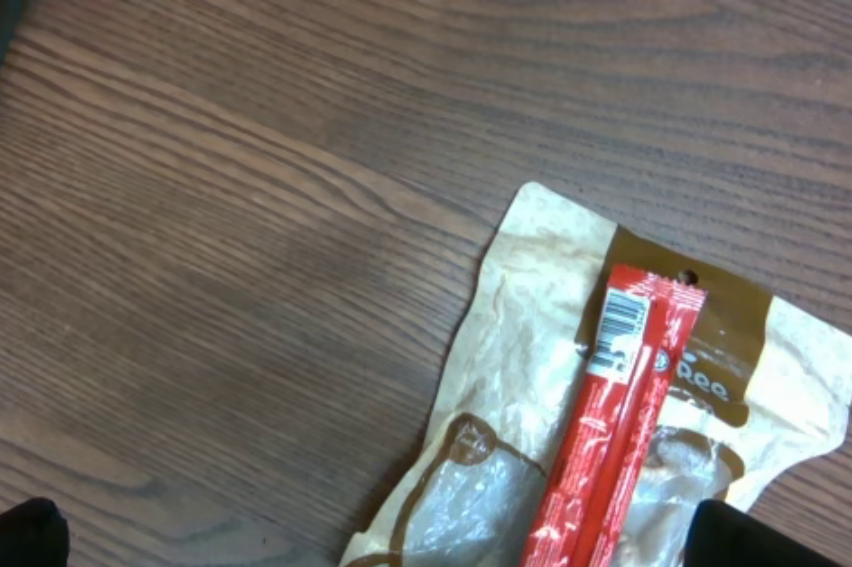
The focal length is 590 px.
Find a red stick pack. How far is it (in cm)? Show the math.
Position in the image: (652, 306)
Endpoints: (567, 428), (643, 456)
Apparent span = sqrt((643 - 567)^2 + (456 - 428)^2) = 81 px
Actual span: about 2.8 cm
Depth = focal length * actual span / apparent span = 590 * 2.8 / 81 = 20.4 cm
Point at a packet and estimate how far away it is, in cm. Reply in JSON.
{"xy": [753, 416], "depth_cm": 22.4}
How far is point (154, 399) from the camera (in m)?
0.263
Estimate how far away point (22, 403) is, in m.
0.268
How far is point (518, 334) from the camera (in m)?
0.236
